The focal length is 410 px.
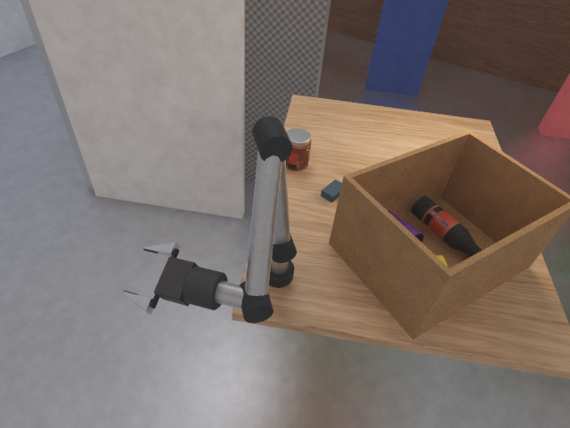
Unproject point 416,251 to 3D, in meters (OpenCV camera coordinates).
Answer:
(0.241, 0.070, 0.758)

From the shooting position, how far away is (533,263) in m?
1.034

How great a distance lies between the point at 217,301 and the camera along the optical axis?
2.433 ft

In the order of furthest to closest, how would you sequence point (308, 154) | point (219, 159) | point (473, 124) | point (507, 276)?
point (219, 159)
point (473, 124)
point (308, 154)
point (507, 276)

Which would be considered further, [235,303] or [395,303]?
[395,303]

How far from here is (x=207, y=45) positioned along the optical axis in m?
1.621

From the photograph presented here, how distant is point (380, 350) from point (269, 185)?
53.44 inches

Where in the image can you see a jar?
[298,149]

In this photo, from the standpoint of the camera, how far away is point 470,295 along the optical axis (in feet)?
2.891

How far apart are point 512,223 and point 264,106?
1440 millimetres

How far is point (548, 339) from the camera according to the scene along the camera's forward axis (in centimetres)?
88.4

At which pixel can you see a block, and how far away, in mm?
(331, 191), 1140 mm

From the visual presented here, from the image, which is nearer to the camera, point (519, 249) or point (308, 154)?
point (519, 249)

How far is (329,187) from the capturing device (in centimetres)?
115.0

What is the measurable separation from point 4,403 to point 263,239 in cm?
147.2

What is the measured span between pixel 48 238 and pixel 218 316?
1.005 m

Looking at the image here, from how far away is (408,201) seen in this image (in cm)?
108.9

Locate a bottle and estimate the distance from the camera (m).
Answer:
(444, 226), 1.029 m

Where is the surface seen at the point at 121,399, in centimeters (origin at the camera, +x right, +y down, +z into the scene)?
(-62.7, 70.8, 156.4)

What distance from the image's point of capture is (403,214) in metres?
1.123
